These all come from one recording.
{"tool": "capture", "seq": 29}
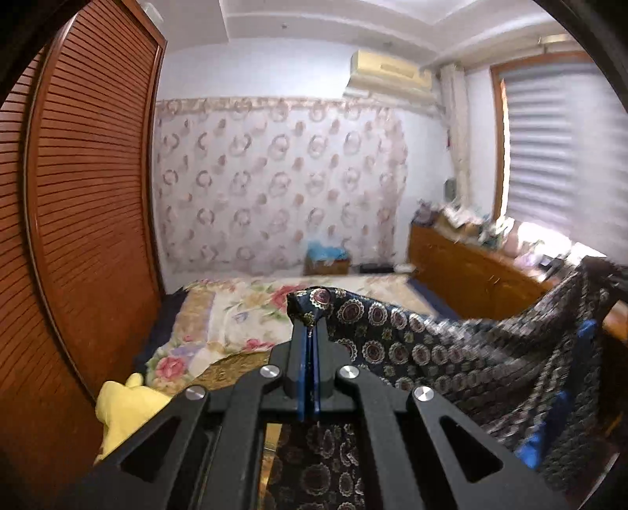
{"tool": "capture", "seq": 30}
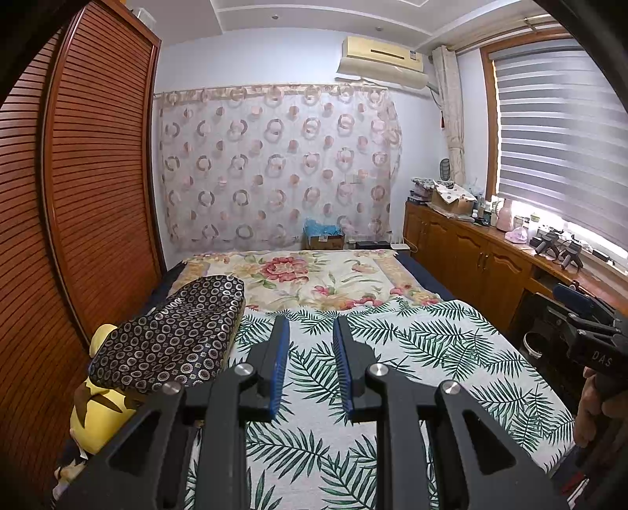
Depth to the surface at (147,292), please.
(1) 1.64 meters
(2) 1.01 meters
2
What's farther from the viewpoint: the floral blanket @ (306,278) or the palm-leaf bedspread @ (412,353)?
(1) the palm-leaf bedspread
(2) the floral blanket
2
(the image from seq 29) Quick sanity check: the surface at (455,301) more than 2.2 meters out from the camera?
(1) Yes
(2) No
2
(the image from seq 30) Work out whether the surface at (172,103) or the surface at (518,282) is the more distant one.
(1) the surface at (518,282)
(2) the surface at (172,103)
2
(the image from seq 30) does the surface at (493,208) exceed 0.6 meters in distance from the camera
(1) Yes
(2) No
1
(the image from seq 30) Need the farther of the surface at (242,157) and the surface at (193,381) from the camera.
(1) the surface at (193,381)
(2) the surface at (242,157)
2
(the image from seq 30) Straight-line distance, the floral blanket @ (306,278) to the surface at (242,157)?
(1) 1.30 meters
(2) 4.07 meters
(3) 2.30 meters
1
